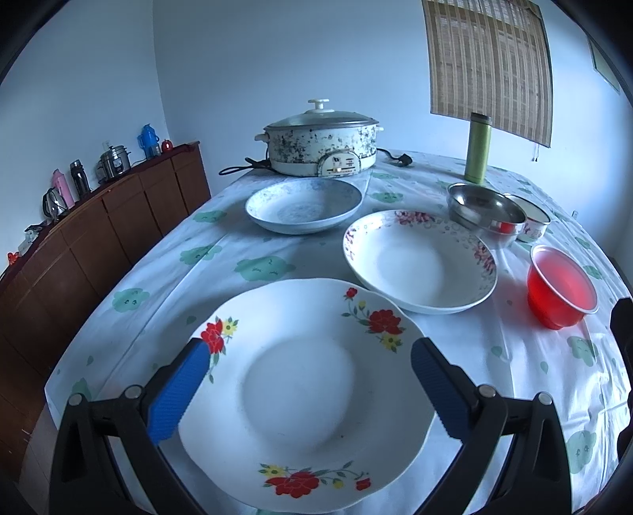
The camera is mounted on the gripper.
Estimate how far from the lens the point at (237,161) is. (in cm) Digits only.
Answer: 208.7
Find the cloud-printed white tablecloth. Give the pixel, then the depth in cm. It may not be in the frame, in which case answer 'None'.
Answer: (253,269), 27.3 cm
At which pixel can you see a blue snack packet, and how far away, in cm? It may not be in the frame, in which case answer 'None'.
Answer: None
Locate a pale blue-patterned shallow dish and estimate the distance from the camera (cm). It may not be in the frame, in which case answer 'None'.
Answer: (304,210), 37.6 cm
